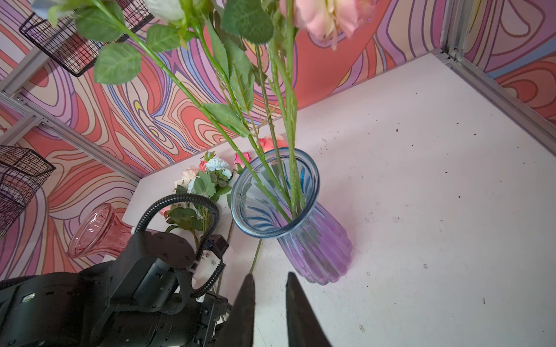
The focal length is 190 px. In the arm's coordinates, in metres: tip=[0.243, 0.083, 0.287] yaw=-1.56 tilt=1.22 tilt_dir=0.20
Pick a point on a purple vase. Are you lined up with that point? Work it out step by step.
Purple vase: at (318, 252)
Going straight down, the gripper lands at: (351, 326)
Error right in the picture ~ -0.005 m
Error up in the picture ~ 0.067 m
Picture right, in the arm's axes = (cos(yaw), sin(yaw)) = (cos(-1.56), sin(-1.56)) = (0.011, -1.000)
Picture up, in the arm's axes = (-sin(yaw), cos(yaw)) = (1.000, 0.011)
Move = error right * picture right + error up * picture up = -0.005 * (0.011, -1.000) + 0.067 * (1.000, 0.011) = (0.067, 0.006) m
Goal = tip + move = (0.243, 0.083) + (0.067, 0.006) = (0.310, 0.089) m
Length of the move = sqrt(0.067**2 + 0.006**2) = 0.067 m
Lined up (within 0.02 m)? 0.067 >= 0.02, so no
